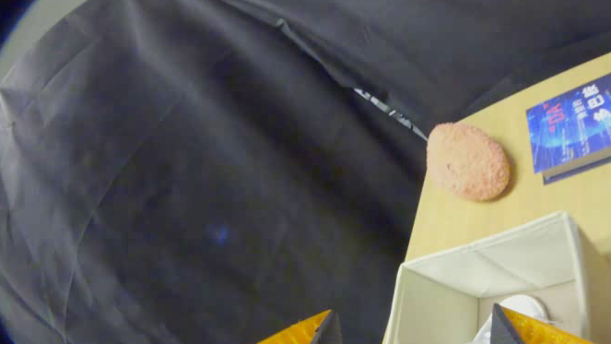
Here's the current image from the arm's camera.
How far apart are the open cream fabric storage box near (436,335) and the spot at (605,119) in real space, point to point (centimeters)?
About 41.2 cm, straight-line.

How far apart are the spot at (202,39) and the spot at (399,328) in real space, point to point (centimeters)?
About 82.8 cm, straight-line.

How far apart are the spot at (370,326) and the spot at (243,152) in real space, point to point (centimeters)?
About 55.1 cm, straight-line.

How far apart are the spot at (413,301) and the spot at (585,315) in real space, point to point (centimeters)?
About 20.4 cm, straight-line.

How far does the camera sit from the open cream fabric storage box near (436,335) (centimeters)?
That's 27.0 cm.

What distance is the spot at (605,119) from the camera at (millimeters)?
Around 260 mm.

